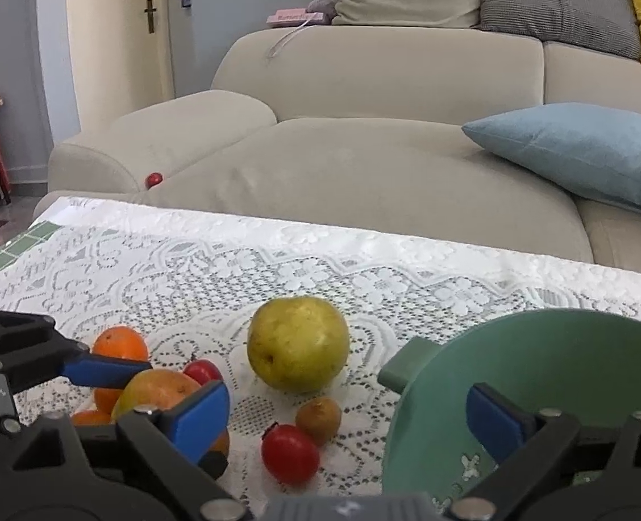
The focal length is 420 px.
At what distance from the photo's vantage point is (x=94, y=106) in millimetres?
2204

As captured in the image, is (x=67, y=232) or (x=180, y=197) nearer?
(x=67, y=232)

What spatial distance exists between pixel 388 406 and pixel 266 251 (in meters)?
0.24

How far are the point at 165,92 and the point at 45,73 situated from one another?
3.567 ft

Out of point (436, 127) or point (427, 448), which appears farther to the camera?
point (436, 127)

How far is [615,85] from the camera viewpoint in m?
0.88

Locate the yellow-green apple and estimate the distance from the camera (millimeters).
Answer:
[298,344], 246 millimeters

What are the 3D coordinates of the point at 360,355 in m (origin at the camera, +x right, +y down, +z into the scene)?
(0.029, 0.069, 0.305)

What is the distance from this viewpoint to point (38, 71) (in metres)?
1.75

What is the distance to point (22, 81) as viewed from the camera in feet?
5.94

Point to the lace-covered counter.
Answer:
(400, 290)

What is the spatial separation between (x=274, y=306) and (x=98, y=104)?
2.57 m

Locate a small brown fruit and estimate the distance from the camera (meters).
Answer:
[319, 417], 0.228 meters

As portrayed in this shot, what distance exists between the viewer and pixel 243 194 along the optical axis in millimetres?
626

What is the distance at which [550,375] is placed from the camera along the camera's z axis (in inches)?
8.18

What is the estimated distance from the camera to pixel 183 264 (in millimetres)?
441

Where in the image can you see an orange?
(119, 344)

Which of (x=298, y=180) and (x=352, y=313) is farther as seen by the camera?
(x=298, y=180)

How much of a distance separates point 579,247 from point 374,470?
0.43 metres

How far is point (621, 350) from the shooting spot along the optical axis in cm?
18.9

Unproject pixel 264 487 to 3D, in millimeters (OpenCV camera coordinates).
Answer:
(-33, 124, 211)

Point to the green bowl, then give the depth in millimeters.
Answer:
[611, 376], 195 millimeters
